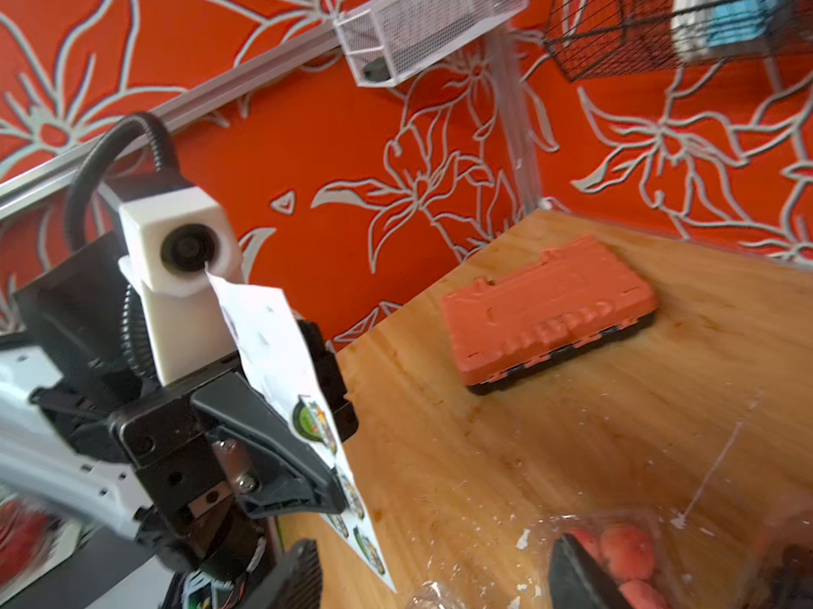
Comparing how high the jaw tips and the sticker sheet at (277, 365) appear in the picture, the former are lower.
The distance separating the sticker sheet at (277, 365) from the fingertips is 0.09 m.
